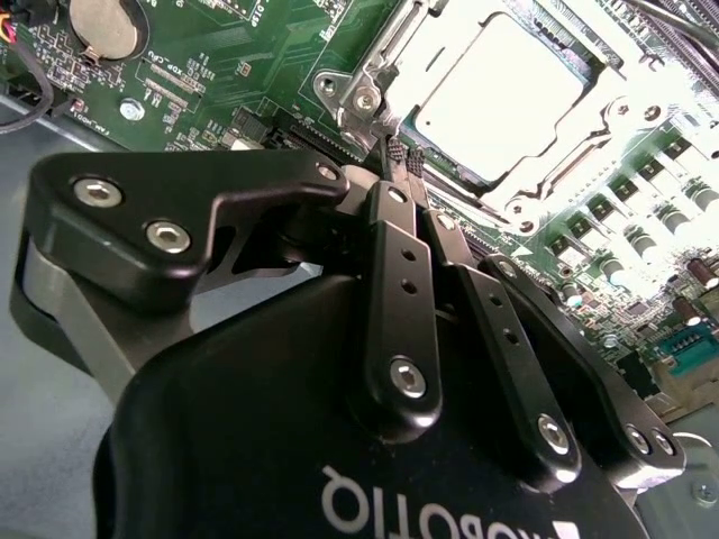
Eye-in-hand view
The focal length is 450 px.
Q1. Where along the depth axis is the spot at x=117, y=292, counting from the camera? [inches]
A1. 3 in

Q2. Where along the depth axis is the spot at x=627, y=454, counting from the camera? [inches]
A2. 3 in

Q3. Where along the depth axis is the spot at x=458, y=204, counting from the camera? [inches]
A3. 7 in

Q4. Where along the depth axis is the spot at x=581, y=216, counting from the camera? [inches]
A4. 7 in

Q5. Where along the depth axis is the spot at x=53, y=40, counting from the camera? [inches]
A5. 6 in

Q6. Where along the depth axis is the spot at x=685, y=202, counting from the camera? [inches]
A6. 7 in

